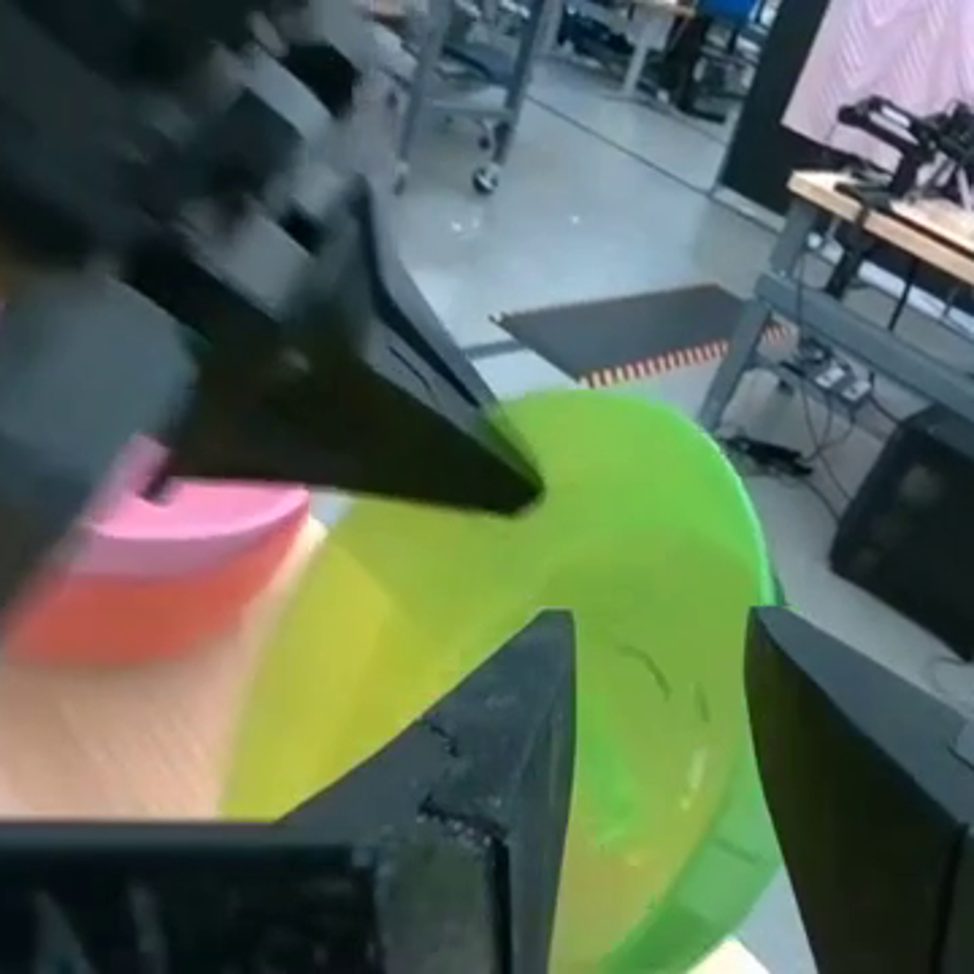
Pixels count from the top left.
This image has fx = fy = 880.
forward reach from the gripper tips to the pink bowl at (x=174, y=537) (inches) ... 6.2
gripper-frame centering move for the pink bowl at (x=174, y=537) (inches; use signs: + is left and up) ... 5.4, -2.1
